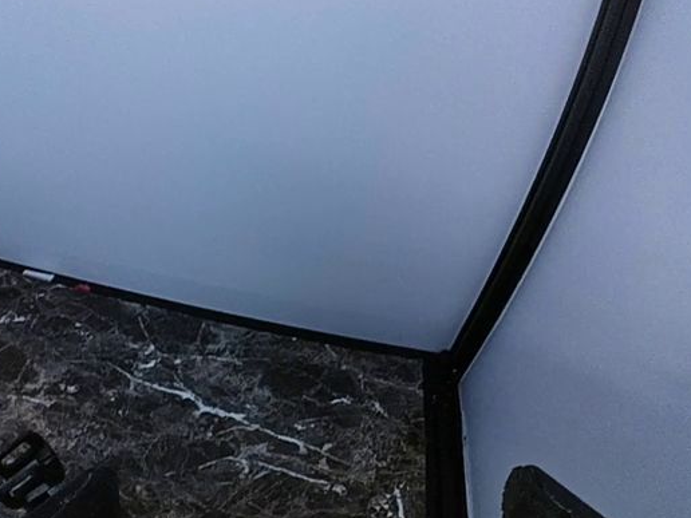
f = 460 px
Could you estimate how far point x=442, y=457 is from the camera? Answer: roughly 54.1 cm
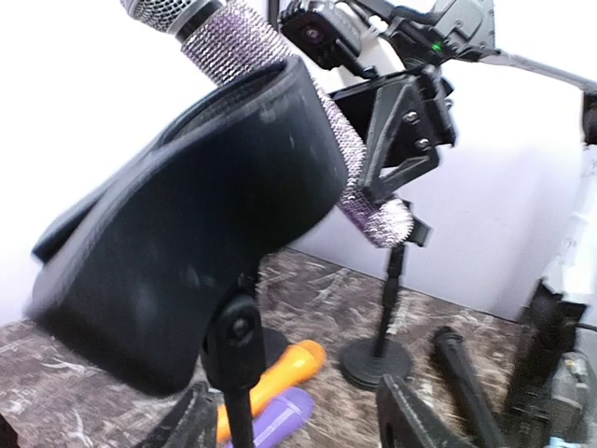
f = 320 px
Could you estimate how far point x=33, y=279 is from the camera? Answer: roughly 49.7 cm
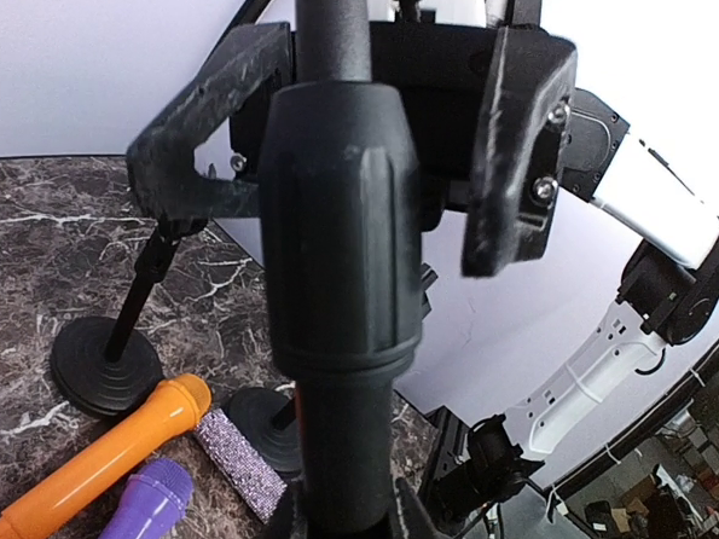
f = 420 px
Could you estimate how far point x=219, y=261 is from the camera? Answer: roughly 59.7 cm
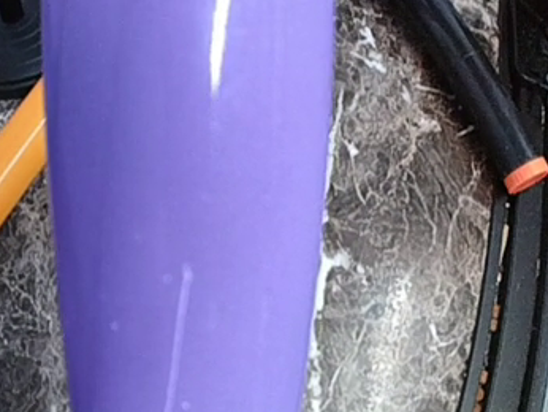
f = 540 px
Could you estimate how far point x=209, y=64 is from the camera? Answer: roughly 4.7 cm
